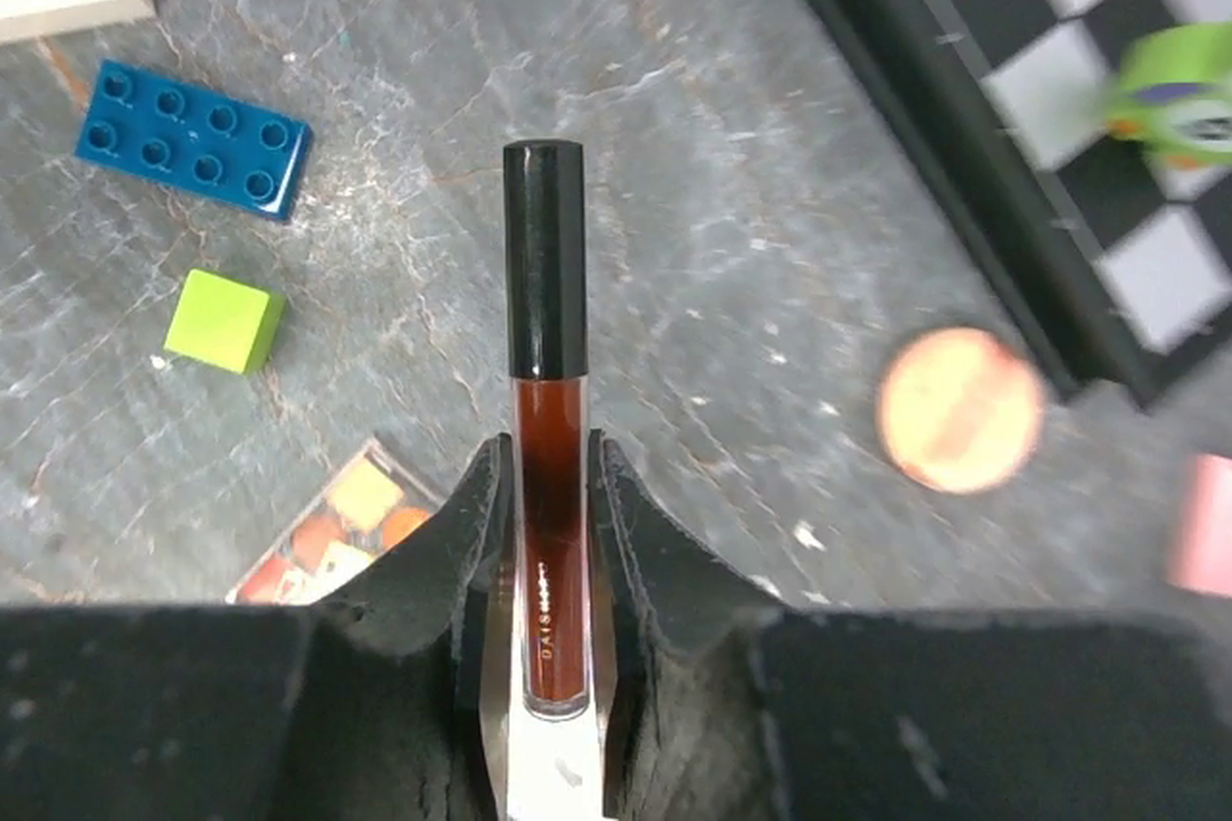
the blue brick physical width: 31 millimetres
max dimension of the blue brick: 67 millimetres
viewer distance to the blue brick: 255 millimetres
